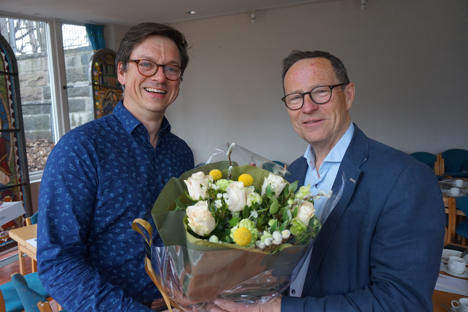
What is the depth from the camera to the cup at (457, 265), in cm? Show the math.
Opposite edges: (447, 265), (465, 265)
True size parallel to the image plane ≈ 9.4 cm
Size in pixels = 465 − 447 = 18 px
Focal length ≈ 310 px
Distance = focal length × true size / size in pixels = 310 × 9.4 / 18 = 161.9 cm
